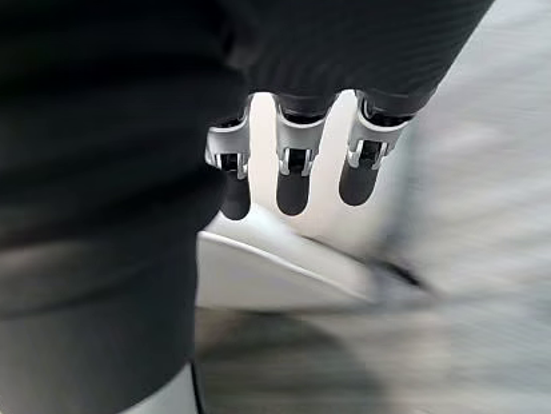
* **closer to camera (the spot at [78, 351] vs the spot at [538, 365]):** the spot at [78, 351]
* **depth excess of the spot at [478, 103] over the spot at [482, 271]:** 0.099 meters
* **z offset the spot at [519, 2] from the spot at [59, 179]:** 0.698 meters
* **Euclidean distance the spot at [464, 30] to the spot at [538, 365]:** 0.632 meters
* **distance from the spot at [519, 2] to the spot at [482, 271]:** 0.490 meters
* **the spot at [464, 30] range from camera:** 0.069 meters
